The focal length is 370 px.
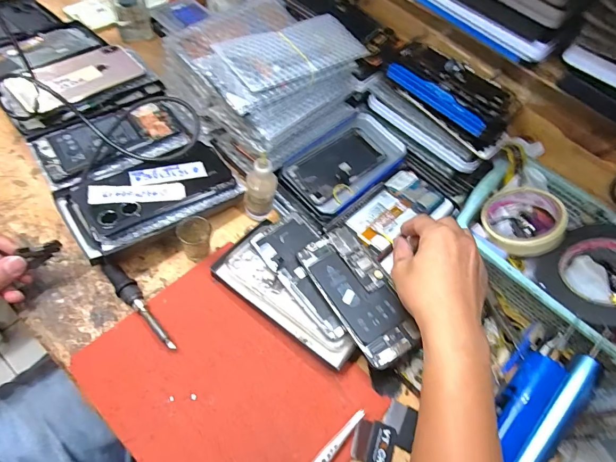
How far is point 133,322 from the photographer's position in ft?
1.23

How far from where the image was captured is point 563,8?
0.33m

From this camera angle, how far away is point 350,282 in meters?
0.41

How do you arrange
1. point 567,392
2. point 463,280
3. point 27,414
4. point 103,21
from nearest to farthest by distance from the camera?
point 463,280
point 567,392
point 27,414
point 103,21

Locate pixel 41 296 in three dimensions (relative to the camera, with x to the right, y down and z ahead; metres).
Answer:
(-0.273, 0.067, 0.378)

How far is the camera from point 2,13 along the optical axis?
56.1 cm

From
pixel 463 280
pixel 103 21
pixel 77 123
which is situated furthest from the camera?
pixel 103 21

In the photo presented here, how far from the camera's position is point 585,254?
447 mm

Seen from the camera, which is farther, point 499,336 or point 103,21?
point 103,21

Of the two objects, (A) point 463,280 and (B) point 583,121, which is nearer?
(A) point 463,280

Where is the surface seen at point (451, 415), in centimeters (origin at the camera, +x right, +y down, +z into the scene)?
(10.6, 13.6, 27.1)

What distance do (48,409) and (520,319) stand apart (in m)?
0.57

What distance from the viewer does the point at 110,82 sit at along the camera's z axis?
1.592 feet

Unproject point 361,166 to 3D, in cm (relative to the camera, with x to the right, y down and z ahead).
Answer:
(7.3, -8.9, 50.6)

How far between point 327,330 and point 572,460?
0.38m

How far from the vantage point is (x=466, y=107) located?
0.46 m

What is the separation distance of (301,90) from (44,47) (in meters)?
0.40

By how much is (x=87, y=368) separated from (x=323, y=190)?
1.045ft

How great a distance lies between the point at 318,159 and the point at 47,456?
0.46m

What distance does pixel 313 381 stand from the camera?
0.38 m

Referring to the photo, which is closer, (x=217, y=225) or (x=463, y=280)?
(x=463, y=280)

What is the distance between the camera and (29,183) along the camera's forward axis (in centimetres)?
44.1

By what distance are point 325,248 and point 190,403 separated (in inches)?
8.33
